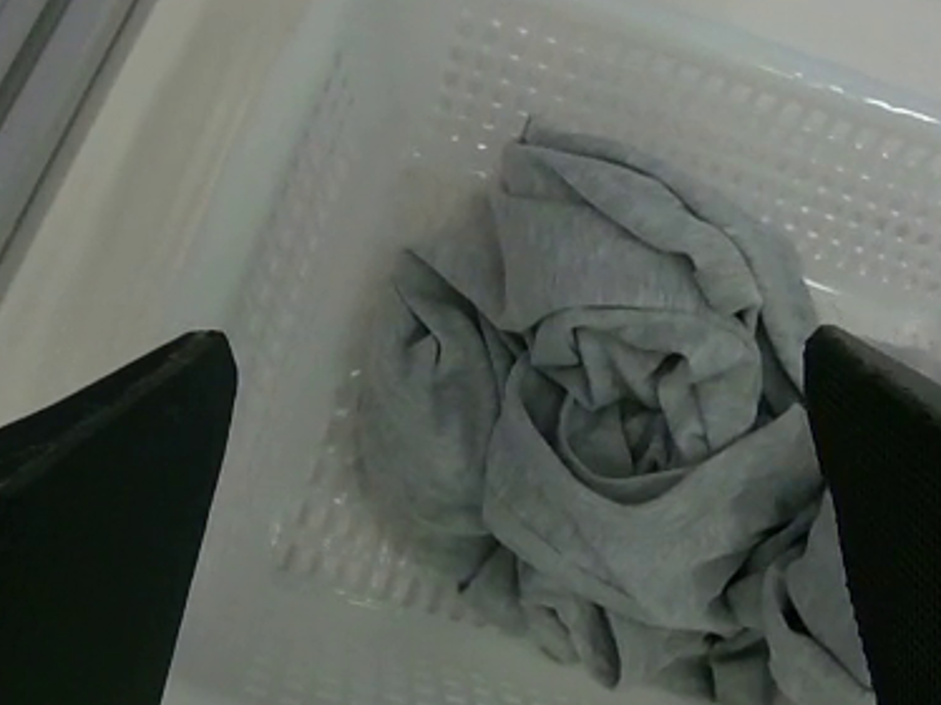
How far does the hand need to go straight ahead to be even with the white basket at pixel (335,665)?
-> 1.2 centimeters.
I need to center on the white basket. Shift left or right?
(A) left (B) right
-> A
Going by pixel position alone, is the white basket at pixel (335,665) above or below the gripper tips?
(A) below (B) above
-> A
